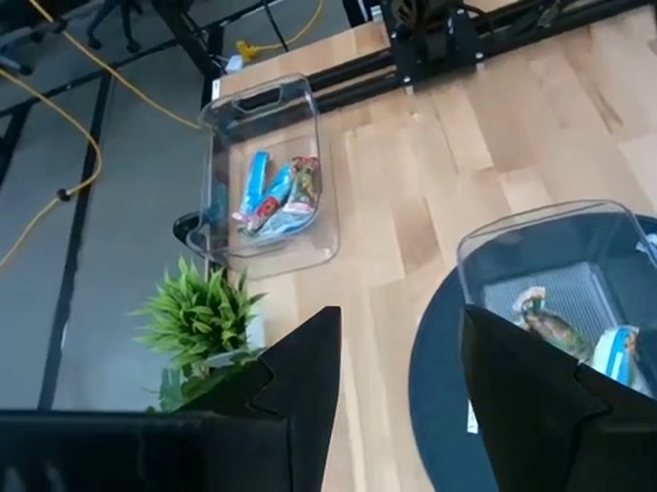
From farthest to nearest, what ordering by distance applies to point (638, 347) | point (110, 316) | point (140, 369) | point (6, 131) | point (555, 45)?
1. point (6, 131)
2. point (110, 316)
3. point (140, 369)
4. point (555, 45)
5. point (638, 347)

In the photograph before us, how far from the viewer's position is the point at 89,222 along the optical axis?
215.3 centimetres

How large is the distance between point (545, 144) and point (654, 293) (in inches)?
8.80

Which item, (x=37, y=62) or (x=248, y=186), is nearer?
(x=248, y=186)

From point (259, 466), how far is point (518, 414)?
47mm

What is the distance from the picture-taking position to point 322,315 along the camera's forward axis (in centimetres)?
9.8

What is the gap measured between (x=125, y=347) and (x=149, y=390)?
23.1 centimetres

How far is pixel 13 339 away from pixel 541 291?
7.257 feet

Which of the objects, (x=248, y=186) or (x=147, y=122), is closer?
(x=248, y=186)

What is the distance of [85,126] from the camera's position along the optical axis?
8.411 ft

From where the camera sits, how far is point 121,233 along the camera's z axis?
203.8cm

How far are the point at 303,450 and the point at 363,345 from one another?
45.3 centimetres

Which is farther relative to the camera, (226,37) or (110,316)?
(226,37)

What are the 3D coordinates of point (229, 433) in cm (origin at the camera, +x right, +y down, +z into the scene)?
(-0.9, 1.7, 4.1)

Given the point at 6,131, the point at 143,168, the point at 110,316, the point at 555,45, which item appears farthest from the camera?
the point at 6,131

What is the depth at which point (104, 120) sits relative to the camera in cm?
253.2

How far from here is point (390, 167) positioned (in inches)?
24.36

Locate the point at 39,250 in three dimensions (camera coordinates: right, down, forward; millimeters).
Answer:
(-1396, 23, 2182)

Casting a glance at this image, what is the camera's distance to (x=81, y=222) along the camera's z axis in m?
2.174

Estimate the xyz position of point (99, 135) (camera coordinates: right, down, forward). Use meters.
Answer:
(-1.257, -0.606, 2.478)

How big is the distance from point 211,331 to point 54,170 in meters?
2.487

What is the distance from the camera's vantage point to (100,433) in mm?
36

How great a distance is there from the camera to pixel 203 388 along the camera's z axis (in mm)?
457
